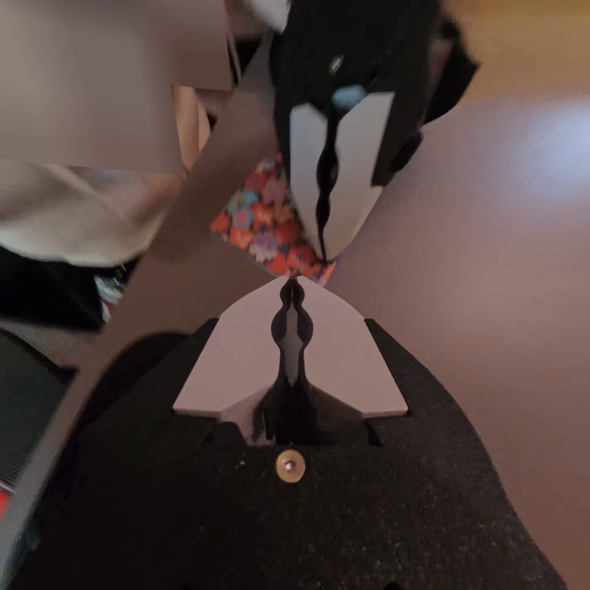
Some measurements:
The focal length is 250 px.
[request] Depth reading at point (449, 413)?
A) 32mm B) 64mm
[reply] B
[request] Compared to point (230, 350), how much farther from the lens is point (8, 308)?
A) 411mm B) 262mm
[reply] B
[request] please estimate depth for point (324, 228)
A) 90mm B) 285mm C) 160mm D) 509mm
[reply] C
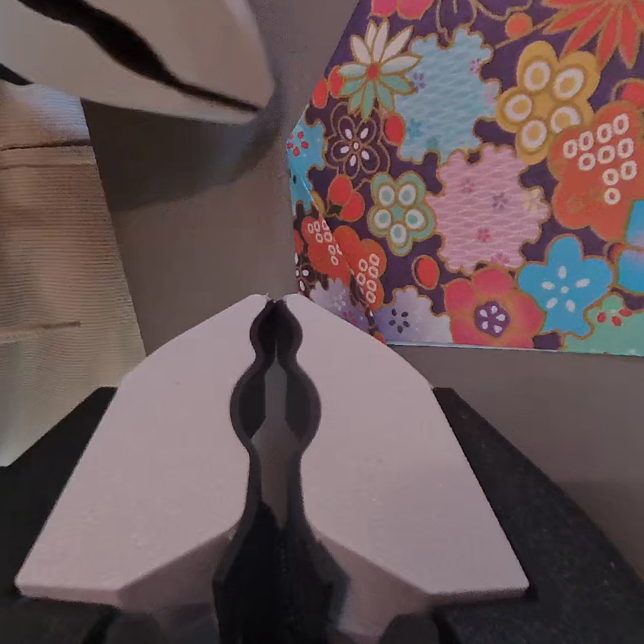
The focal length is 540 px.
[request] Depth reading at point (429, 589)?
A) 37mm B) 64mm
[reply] B
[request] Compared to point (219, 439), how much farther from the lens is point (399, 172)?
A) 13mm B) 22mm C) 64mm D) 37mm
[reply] D
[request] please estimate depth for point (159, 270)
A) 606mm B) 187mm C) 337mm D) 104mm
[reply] B
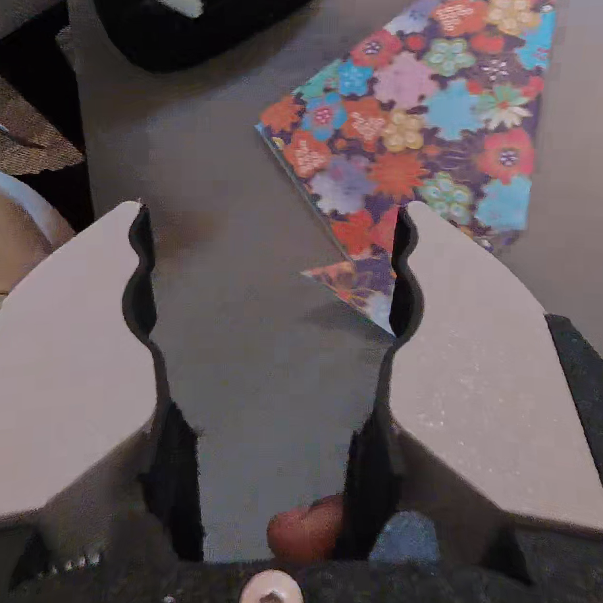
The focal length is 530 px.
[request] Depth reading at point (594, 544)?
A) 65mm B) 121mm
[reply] A
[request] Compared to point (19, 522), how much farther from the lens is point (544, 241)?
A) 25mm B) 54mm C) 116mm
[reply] C
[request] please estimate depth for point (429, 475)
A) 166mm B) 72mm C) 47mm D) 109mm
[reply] B
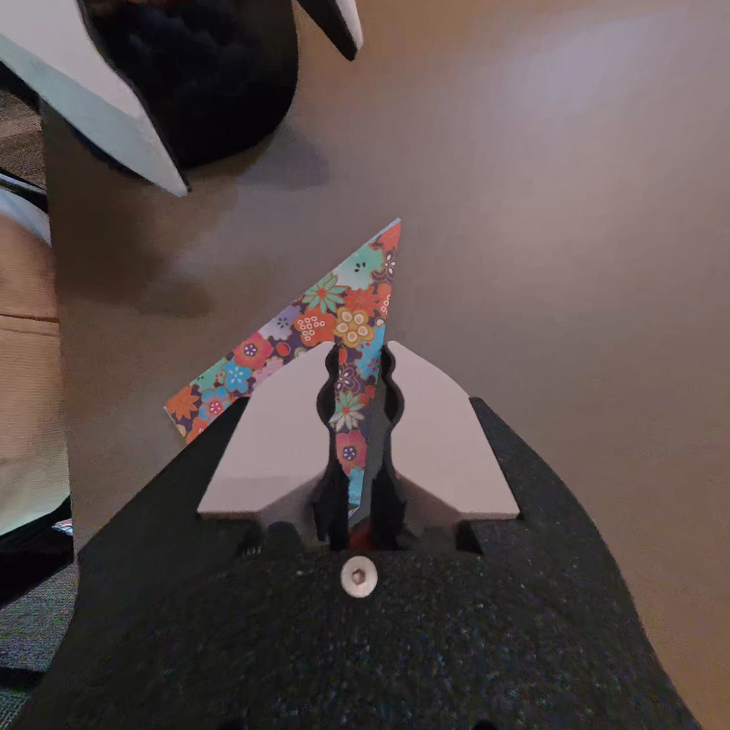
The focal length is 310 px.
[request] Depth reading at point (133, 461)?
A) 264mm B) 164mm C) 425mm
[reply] B
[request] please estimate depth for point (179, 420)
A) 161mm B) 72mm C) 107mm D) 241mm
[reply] A
